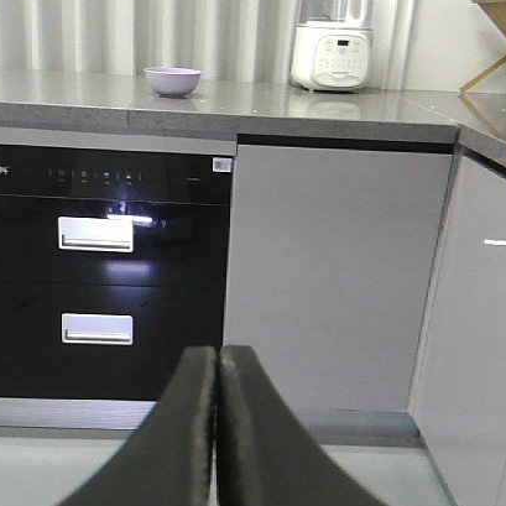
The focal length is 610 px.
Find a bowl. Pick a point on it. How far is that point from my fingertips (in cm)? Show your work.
Where the fingertips would meet: at (221, 391), depth: about 12.0 cm
Bowl: at (168, 81), depth: about 140.3 cm
Forward = object depth - fingertip depth = 140.3 - 12.0 = 128.3 cm
Right of the fingertips: about -11.8 cm
Down from the fingertips: about -38.8 cm
Straight-line distance = sqrt(forward^2 + right^2 + down^2) = sqrt(128.3^2 + (-11.8)^2 + (-38.8)^2) = 134.6 cm
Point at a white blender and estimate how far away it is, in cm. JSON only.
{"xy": [332, 53], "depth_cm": 163.6}
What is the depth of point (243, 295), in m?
1.430
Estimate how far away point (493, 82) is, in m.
1.887
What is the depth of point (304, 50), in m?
1.673
